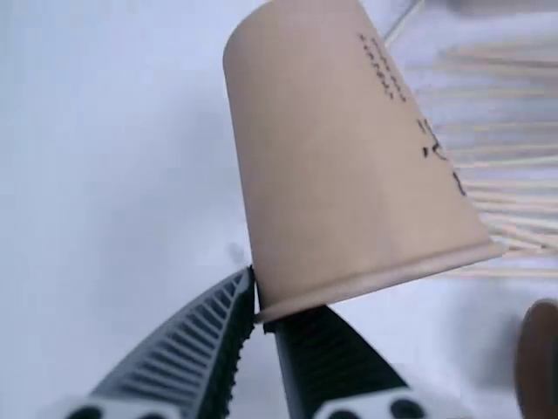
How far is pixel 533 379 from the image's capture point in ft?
0.781

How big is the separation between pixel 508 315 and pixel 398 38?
200 millimetres

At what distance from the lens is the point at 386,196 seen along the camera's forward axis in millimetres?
98

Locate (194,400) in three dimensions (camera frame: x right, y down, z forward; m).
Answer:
(-0.017, 0.038, 0.080)

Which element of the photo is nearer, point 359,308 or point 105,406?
point 105,406

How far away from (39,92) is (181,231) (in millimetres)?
212

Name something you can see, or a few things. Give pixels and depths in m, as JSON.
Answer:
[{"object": "brown paper cup", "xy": [349, 157], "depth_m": 0.104}]

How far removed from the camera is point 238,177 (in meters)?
0.319

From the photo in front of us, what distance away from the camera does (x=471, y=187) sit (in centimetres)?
26.3

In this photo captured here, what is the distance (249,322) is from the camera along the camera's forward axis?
0.393 ft

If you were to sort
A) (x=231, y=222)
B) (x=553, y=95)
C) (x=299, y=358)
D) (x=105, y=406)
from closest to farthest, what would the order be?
(x=105, y=406) < (x=299, y=358) < (x=553, y=95) < (x=231, y=222)

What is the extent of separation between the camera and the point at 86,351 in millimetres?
367

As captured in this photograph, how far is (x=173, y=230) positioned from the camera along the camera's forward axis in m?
0.339

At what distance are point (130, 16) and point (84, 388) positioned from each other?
0.343m

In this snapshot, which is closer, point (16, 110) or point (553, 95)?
point (553, 95)

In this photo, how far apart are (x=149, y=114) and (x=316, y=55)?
0.869 ft

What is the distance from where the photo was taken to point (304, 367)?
0.093m

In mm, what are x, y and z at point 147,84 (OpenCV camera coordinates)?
(-116, -112, 348)
